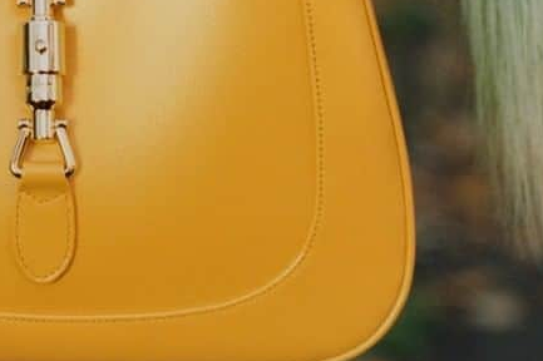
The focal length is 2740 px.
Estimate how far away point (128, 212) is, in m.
1.041
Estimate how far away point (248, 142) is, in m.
1.043
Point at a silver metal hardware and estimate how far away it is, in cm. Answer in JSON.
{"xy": [44, 64], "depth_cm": 103.7}
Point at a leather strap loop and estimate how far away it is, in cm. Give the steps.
Pixel: (44, 217)
Edges: (44, 142), (44, 283)
Span in the image = 283 - 142 = 141 px
True span ≈ 5.4 cm
Depth = focal length × true span / span in the image = 2740 × 5.4 / 141 = 104.9 cm
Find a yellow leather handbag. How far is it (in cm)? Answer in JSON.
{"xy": [49, 105], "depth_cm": 103.9}
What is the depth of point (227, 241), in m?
1.044
